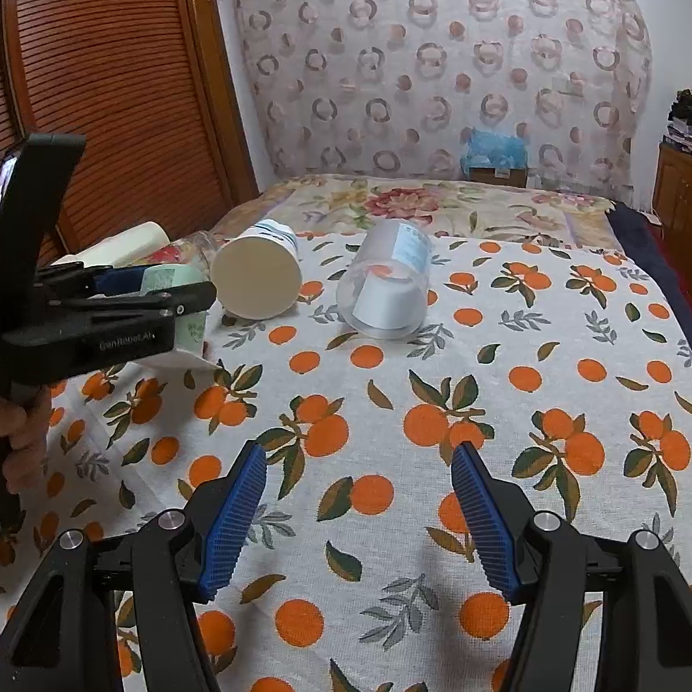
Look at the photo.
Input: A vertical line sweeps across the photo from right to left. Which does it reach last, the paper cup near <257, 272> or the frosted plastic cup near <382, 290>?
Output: The paper cup.
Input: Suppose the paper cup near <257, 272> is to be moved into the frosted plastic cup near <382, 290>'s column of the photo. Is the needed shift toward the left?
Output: No.
